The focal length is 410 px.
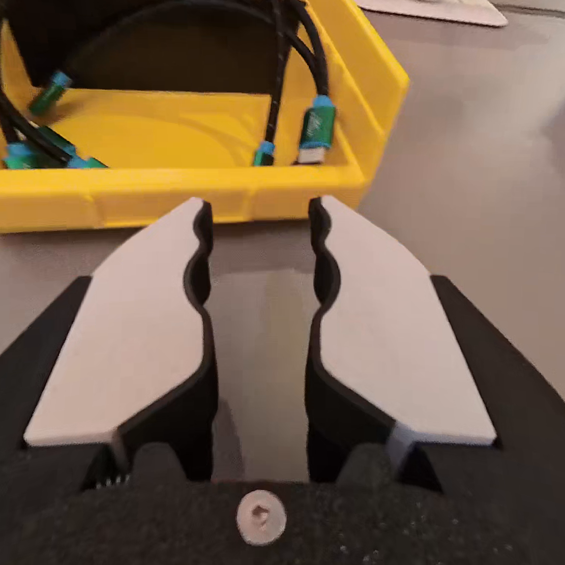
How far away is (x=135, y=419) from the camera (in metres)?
0.066

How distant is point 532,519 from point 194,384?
5.0 cm

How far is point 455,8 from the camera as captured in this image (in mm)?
501

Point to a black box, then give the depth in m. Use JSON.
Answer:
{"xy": [117, 20], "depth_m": 0.243}

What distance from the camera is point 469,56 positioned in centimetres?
43.9

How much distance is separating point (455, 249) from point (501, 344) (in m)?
0.206

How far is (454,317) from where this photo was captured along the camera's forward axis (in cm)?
8.5

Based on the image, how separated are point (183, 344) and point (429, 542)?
47 millimetres

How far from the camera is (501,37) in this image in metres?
0.487

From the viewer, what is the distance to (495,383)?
7.3 centimetres

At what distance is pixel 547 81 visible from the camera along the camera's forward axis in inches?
17.23

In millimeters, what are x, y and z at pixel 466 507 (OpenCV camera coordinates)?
(22, 26, 55)

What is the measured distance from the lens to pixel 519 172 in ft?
1.088

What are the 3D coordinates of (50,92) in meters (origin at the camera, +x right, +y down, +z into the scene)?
(-0.148, -0.123, 0.240)

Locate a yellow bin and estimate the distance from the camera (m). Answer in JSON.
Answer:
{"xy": [149, 200], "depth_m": 0.189}
